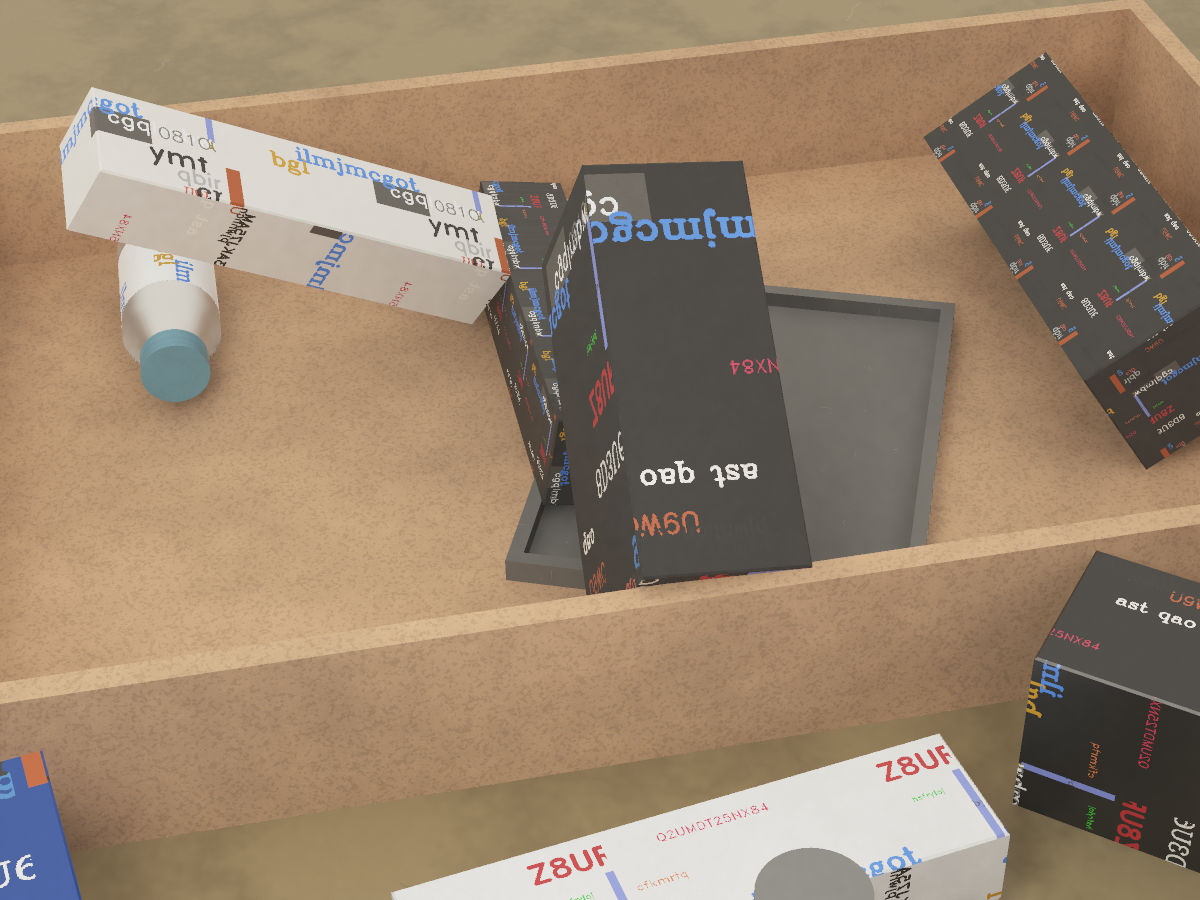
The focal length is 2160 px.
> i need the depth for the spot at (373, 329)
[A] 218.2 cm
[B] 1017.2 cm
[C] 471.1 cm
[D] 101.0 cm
D
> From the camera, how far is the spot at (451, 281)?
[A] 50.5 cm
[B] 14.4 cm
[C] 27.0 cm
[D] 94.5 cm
D
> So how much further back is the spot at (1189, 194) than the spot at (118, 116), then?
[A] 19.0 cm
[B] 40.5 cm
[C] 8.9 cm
A
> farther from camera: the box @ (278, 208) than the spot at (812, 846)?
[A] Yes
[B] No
A
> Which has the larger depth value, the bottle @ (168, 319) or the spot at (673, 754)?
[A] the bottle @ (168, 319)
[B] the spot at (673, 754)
A
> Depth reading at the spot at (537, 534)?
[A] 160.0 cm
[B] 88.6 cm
B
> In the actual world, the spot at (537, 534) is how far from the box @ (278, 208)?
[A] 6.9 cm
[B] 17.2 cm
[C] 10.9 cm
B
